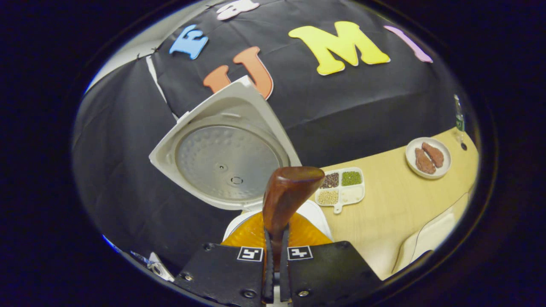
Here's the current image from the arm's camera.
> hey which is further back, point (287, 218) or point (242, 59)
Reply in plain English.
The more distant is point (242, 59).
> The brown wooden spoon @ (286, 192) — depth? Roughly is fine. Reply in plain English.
It's roughly 0.07 meters from the lens.
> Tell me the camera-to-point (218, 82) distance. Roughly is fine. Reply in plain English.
That's 0.50 meters.
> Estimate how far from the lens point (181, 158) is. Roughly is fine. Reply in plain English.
0.17 meters, roughly.
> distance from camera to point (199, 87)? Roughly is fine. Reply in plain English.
0.51 meters.
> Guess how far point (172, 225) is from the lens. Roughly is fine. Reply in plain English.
Maybe 0.56 meters.
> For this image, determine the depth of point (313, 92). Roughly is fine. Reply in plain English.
Depth: 0.46 meters.
